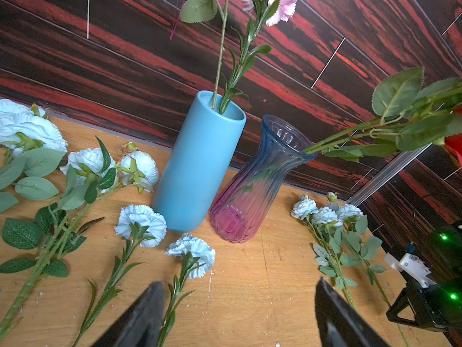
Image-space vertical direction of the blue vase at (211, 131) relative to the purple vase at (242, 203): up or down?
Up
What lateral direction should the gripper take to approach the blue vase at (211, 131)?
Left
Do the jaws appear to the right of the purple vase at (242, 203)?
No
